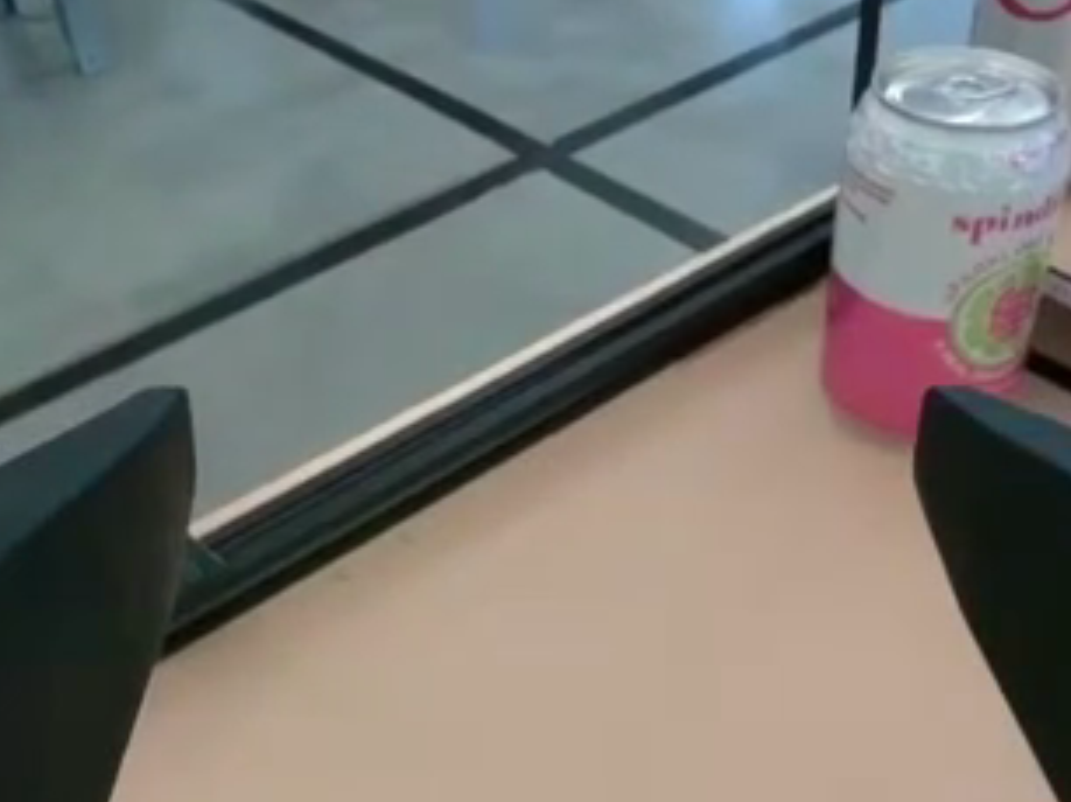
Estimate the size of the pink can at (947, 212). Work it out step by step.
True span ≈ 12.4 cm
Opposite edges: (904, 430), (980, 49)
Apparent span = √((980 - 904)² + (430 - 49)²) = 389 px
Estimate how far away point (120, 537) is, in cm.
8.8
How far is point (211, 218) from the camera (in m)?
2.04
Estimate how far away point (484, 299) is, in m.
1.77
